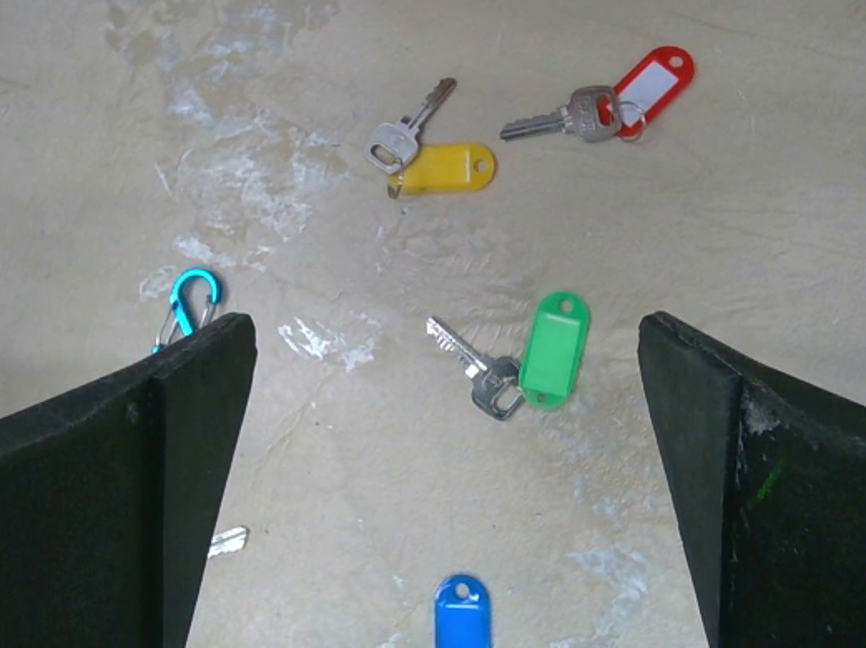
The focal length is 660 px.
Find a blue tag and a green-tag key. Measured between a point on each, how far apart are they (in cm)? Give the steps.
Blue tag: pixel (462, 612), depth ≈ 25.9 cm
Green-tag key: pixel (531, 354), depth ≈ 27.0 cm
Offset in the image plane ≈ 10.5 cm
Depth offset = 27.0 - 25.9 = 1.1 cm
Total distance = √(offset in the image plane² + depth offset²) = √(10.5² + 1.1²) = 10.6 cm
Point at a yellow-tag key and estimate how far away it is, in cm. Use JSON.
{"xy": [436, 162], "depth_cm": 29.2}
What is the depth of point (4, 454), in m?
0.071
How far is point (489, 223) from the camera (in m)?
0.286
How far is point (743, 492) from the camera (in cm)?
9.7
